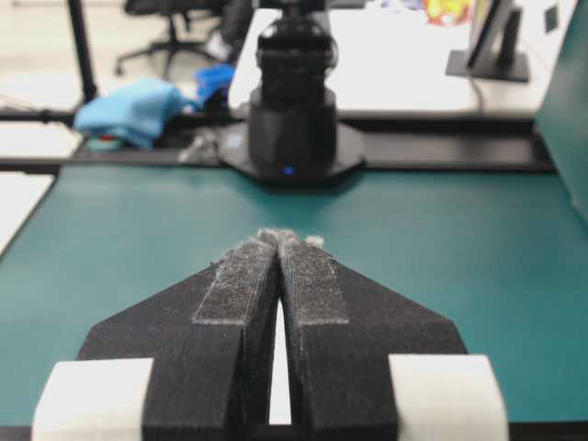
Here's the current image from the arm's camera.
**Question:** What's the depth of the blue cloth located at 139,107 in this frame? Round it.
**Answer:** 81 cm

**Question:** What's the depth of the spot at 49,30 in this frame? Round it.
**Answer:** 352 cm

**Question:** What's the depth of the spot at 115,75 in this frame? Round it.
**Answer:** 286 cm

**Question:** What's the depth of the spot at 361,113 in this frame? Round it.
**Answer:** 88 cm

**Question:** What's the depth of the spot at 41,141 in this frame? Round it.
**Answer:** 86 cm

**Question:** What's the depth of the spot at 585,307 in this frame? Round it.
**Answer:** 58 cm

